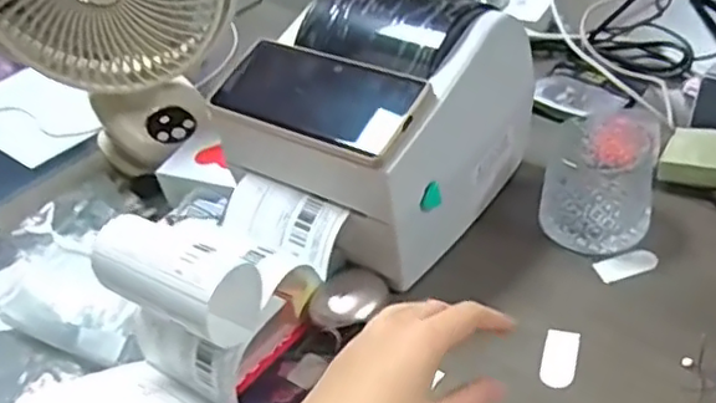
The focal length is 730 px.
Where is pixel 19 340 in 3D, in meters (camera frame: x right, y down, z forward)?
(-0.262, 0.109, 0.586)

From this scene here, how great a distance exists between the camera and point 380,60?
550 millimetres

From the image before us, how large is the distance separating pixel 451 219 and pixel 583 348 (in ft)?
0.479

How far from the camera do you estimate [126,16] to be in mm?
659

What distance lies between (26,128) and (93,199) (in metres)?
0.296

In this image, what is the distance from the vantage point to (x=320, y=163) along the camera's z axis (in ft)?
1.726

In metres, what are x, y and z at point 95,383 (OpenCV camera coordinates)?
(-0.177, 0.125, 0.506)

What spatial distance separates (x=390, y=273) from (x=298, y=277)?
6.8 cm

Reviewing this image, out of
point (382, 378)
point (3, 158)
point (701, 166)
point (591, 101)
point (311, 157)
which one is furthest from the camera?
point (3, 158)

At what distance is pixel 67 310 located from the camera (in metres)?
0.566

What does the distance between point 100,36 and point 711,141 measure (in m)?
0.544

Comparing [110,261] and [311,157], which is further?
[311,157]

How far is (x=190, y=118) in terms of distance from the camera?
0.742 m

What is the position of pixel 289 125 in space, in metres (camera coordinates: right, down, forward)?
(-0.049, -0.055, 0.542)

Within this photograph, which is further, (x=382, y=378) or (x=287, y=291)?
(x=287, y=291)

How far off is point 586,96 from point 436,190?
0.959 ft

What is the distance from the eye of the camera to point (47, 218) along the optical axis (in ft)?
2.235

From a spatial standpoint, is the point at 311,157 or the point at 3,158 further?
the point at 3,158

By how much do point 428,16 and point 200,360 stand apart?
29.3cm

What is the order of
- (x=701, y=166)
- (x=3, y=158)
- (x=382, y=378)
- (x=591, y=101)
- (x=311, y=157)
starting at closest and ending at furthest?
(x=382, y=378), (x=311, y=157), (x=701, y=166), (x=591, y=101), (x=3, y=158)

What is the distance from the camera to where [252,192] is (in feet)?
1.875

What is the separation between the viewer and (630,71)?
781mm

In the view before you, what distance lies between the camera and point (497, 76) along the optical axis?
1.833 feet
